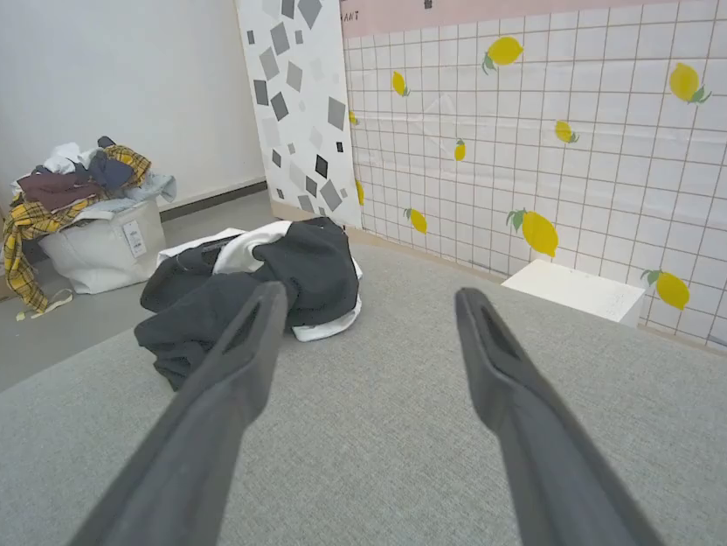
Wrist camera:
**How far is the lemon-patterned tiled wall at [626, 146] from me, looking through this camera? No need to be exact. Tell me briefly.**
Around 72 centimeters.

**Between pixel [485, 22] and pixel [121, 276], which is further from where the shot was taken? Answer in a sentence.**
It's pixel [121, 276].

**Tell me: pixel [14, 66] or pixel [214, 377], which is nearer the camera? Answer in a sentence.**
It's pixel [214, 377].

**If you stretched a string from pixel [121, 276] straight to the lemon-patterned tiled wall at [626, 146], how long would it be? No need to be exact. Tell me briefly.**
134 centimeters

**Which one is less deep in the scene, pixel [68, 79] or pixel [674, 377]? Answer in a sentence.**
It's pixel [674, 377].

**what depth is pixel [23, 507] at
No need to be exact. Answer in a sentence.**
The depth is 27 centimeters.

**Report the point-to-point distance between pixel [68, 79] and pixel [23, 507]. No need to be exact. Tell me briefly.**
Around 163 centimeters, point to point.

